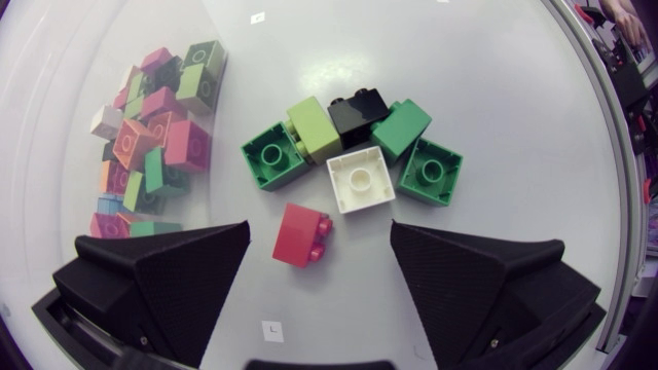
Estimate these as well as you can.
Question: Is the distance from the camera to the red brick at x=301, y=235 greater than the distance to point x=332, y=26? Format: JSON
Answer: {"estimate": false}

